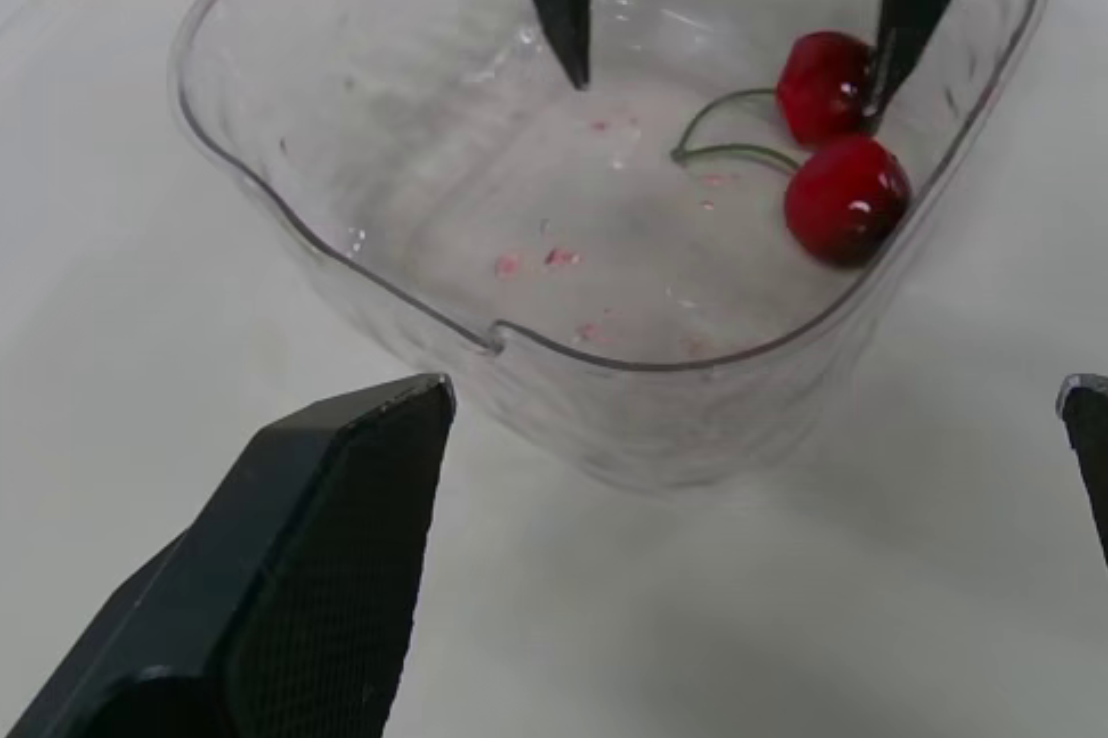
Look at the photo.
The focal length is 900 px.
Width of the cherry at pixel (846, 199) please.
31 mm

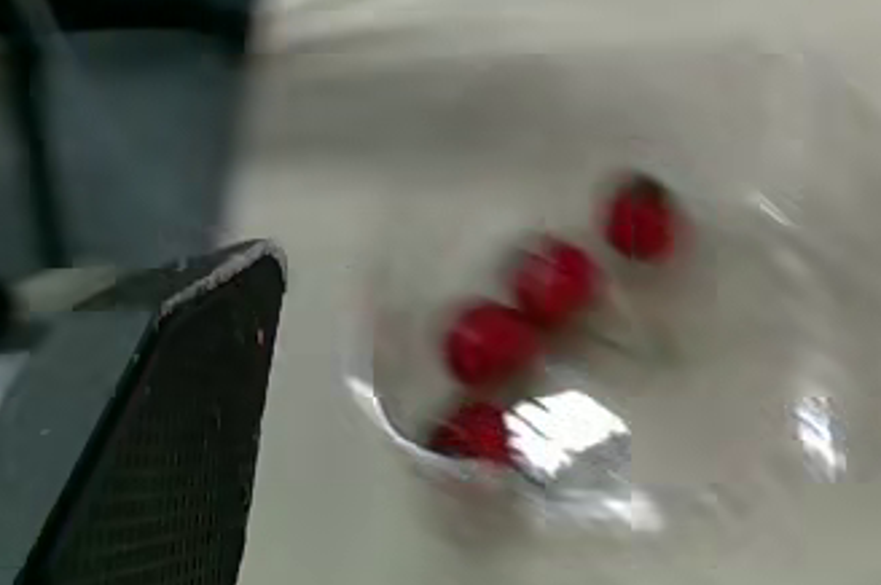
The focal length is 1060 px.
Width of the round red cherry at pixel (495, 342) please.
28 mm

